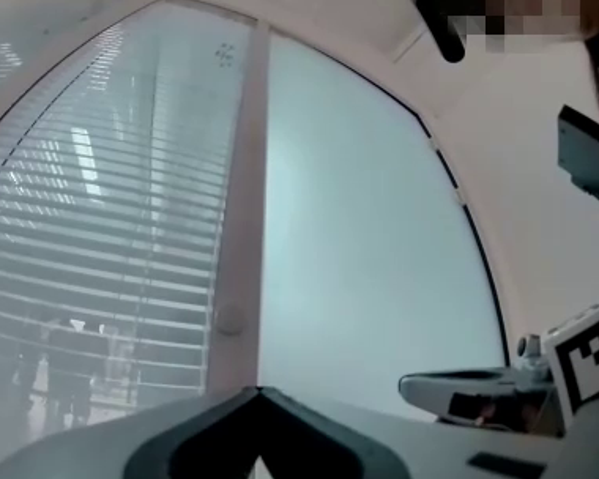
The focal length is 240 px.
Prompt: whats closer to the camera the surface at (265, 118) or the post at (240, 230)
Response: the post at (240, 230)

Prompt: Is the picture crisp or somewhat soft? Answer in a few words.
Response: Somewhat soft and hazy

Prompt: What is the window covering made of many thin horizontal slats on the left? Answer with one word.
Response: Blinds

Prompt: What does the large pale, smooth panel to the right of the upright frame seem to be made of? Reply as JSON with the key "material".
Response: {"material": "frosted glass"}

